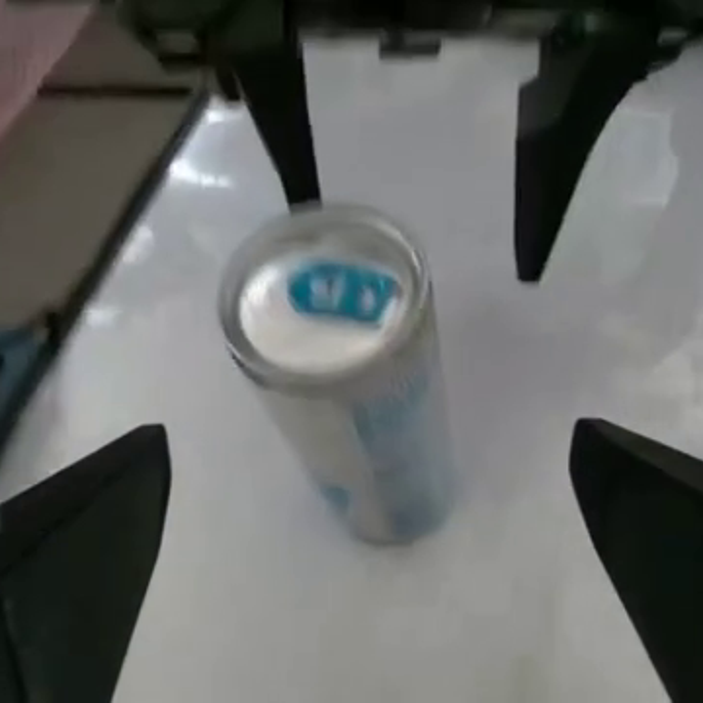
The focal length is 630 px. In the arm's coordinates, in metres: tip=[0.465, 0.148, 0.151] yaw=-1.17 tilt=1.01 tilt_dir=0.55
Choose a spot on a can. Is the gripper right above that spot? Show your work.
Can: at (325, 291)
Going straight down, the gripper lands at: (435, 643)
Gap right in the picture ≈ -0.012 m
Gap up in the picture ≈ 0.053 m
Picture right, in the arm's axes = (cos(yaw), sin(yaw)) = (cos(-1.17), sin(-1.17)) = (0.390, -0.921)
Picture up, in the arm's axes = (-sin(yaw), cos(yaw)) = (0.921, 0.390)
Move = gap right × picture right + gap up × picture up = -0.012 × (0.390, -0.921) + 0.053 × (0.921, 0.390) = (0.044, 0.032) m
Target = tip + move = (0.465, 0.148) + (0.044, 0.032) = (0.509, 0.180) m
Length of the move = √(0.044² + 0.032²) = 0.054 m
Lined up (within 0.02 m)? 0.054 ≥ 0.02, so no
